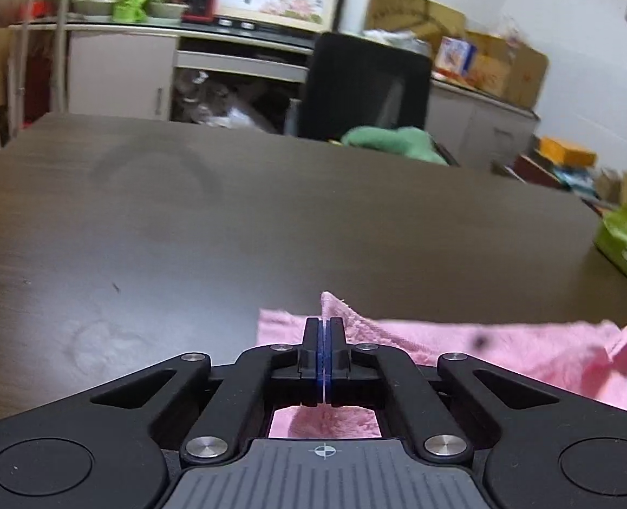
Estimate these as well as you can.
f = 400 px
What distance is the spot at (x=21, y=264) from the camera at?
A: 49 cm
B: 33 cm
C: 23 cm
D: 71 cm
C: 23 cm
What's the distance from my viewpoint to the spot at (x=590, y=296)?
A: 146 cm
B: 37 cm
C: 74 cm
B: 37 cm
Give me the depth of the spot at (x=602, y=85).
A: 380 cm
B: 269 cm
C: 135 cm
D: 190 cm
C: 135 cm
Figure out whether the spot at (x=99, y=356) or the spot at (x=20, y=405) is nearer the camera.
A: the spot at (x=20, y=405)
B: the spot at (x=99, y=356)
A: the spot at (x=20, y=405)
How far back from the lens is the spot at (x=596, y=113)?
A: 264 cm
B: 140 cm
B: 140 cm
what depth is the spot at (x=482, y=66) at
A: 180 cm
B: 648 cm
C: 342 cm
A: 180 cm
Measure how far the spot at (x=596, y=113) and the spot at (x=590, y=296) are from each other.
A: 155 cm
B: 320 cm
A: 155 cm
